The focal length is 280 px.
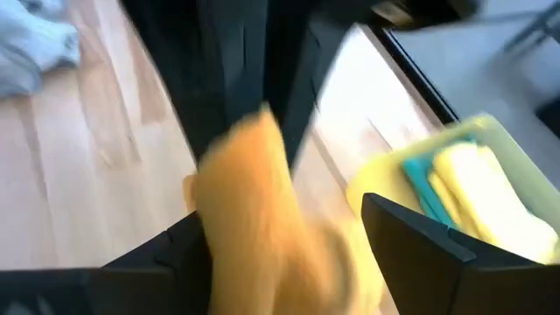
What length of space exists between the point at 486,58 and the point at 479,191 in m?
2.479

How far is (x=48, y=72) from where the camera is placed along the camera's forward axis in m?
0.327

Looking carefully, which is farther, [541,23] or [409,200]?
[541,23]

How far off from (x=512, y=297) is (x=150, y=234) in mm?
284

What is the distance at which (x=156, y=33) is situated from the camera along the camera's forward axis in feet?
0.242

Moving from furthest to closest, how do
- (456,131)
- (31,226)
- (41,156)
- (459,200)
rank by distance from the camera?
1. (456,131)
2. (459,200)
3. (41,156)
4. (31,226)

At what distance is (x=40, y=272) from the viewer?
34 millimetres

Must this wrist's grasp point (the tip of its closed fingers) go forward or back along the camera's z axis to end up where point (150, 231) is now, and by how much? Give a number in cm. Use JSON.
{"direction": "forward", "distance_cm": 16.7}

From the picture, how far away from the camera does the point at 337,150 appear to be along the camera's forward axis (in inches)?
15.20

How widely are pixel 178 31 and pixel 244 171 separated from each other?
3.9cm

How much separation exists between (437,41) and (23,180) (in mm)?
2586

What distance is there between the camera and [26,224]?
0.251 m

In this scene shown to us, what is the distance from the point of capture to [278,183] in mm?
64

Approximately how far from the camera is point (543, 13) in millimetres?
2178

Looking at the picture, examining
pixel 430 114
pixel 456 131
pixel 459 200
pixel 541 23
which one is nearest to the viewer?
pixel 459 200

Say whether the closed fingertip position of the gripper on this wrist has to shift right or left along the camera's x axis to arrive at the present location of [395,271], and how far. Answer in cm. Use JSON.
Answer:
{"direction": "right", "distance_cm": 2.5}

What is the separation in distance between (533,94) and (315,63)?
2829mm

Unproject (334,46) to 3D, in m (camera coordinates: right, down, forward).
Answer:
(0.015, -0.030, 0.077)

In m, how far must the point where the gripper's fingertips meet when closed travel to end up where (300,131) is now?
0.042

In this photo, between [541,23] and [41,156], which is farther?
[541,23]

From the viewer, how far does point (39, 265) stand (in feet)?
0.788

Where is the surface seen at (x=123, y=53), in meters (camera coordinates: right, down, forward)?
(-0.200, -0.135, 0.368)

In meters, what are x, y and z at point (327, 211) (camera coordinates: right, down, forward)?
(0.059, 0.063, 0.338)

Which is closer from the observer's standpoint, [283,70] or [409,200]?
[283,70]

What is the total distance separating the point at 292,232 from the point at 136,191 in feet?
0.894

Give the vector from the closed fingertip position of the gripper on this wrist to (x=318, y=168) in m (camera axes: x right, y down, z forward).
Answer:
(0.042, -0.005, 0.255)

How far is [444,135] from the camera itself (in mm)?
422
